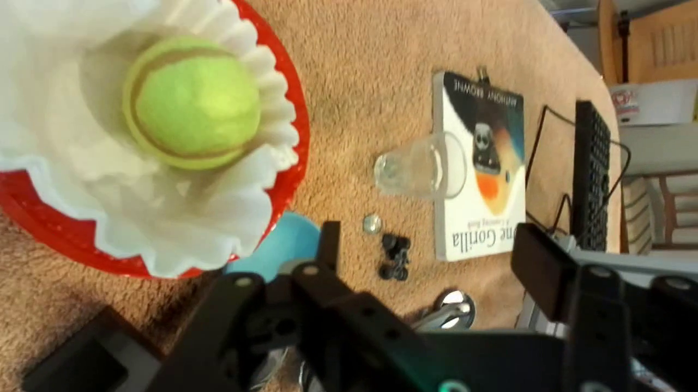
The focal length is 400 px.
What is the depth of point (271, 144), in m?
0.217
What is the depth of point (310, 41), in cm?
29.6
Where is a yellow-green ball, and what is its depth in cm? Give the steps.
Pixel: (192, 108)
Edges: (157, 156), (224, 50)
Size in pixels = sqrt((224 - 157)^2 + (156 - 50)^2) = 125 px
Physical size: about 5.9 cm
Depth = focal length * physical size / size in pixels = 400 * 5.9 / 125 = 18.9 cm
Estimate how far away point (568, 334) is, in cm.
8.7
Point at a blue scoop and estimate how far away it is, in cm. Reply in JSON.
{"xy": [289, 244], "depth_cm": 26.7}
